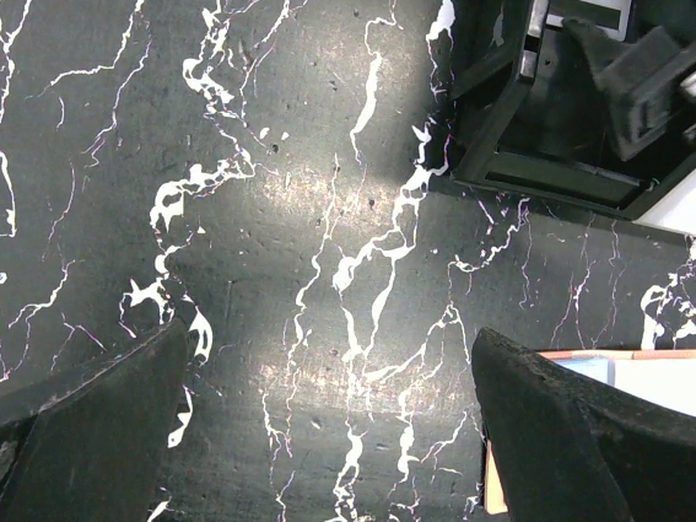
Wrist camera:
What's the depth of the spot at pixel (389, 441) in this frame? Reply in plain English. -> Roughly 11.6 inches.
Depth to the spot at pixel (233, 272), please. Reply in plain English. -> Roughly 10.6 inches.
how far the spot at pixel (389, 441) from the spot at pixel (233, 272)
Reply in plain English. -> Just about 5.5 inches.
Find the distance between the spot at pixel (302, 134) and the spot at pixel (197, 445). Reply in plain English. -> Approximately 7.4 inches.
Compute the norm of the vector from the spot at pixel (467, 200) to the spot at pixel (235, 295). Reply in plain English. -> Best guess: 5.9 inches.
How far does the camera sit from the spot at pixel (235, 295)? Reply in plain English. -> It's 10.7 inches away.
